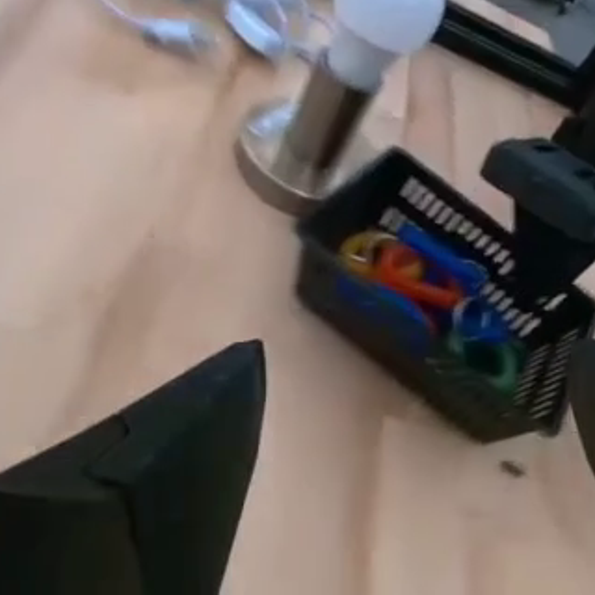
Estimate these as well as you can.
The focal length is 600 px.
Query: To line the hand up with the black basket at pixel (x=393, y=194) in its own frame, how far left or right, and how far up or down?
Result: right 0.5 centimeters; down 3.0 centimeters
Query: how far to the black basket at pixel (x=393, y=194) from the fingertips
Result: 27.2 centimeters
